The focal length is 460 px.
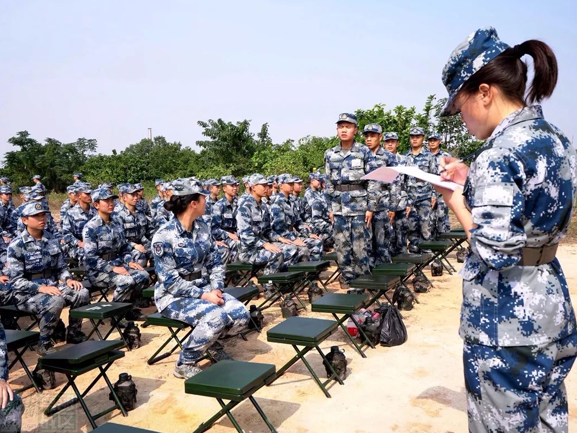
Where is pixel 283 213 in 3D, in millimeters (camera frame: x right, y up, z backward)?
(-94, 51, -8429)

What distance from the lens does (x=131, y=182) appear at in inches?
1232

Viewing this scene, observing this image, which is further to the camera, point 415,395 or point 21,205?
point 21,205

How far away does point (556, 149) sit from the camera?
66.1 inches

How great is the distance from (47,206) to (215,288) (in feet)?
8.38

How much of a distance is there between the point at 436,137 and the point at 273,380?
272 inches

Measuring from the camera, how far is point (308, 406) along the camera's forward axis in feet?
12.2

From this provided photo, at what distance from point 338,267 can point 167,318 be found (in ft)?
11.5

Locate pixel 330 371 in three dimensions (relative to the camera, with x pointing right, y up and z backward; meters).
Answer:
(0.37, -1.39, -4.11)

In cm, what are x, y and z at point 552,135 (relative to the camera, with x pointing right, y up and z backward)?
(97, 30, -171)

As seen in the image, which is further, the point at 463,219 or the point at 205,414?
the point at 205,414

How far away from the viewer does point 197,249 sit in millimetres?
4620

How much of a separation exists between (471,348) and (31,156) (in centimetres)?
4061

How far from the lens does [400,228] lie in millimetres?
8659

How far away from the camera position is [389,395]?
3.82m

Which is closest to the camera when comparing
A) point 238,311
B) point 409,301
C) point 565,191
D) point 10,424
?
point 565,191

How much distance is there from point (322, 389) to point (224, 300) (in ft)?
4.42

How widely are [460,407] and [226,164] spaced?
23571 mm

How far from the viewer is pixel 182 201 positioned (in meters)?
4.48

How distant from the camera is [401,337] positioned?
4.89m

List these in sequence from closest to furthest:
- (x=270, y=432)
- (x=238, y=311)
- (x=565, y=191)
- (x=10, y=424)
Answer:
1. (x=565, y=191)
2. (x=10, y=424)
3. (x=270, y=432)
4. (x=238, y=311)

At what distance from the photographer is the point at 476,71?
173 centimetres

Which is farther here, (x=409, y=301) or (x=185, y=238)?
(x=409, y=301)
